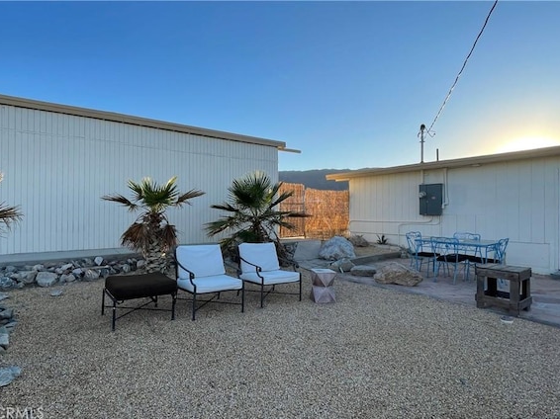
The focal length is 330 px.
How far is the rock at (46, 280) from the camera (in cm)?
569.9
